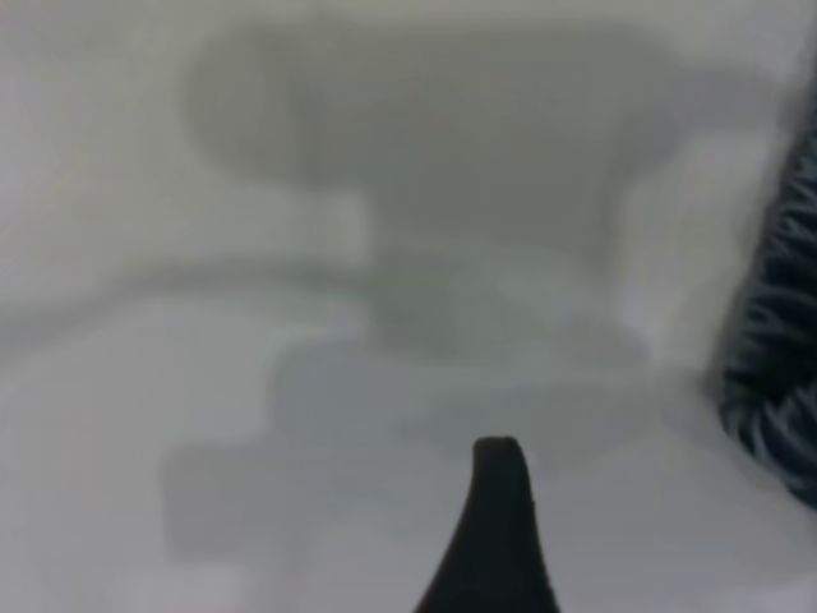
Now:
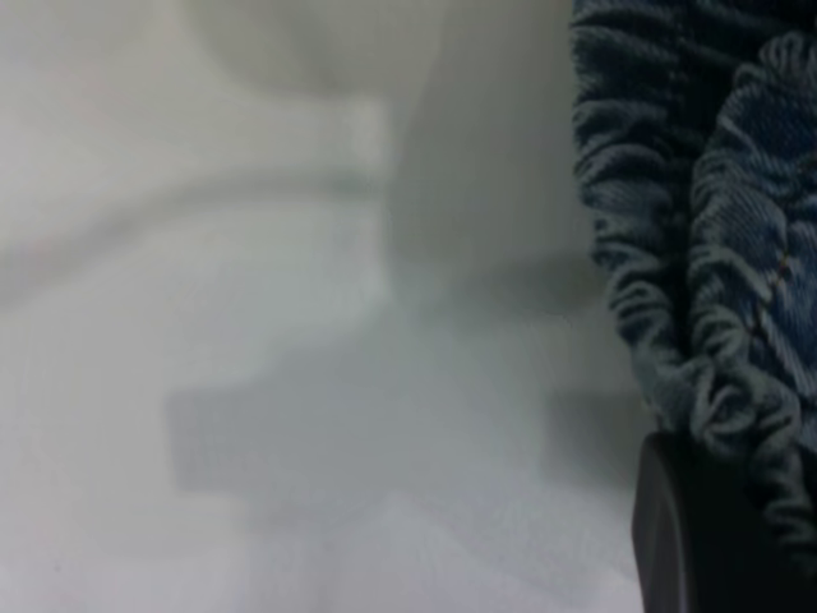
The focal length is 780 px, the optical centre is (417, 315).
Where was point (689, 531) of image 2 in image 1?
on the gripper
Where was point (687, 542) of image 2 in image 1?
on the gripper
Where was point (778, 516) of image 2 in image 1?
on the gripper
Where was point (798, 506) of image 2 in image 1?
on the gripper
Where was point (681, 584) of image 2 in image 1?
on the gripper
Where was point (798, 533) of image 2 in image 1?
on the gripper
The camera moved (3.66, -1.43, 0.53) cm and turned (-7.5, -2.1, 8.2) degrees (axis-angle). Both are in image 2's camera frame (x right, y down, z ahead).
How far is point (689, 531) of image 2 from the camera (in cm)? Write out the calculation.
In image 1: it moves with the camera, so can't triangulate
Depth ≈ 9.7 cm
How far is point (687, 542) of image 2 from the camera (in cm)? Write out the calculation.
In image 1: it moves with the camera, so can't triangulate
Depth ≈ 9.5 cm
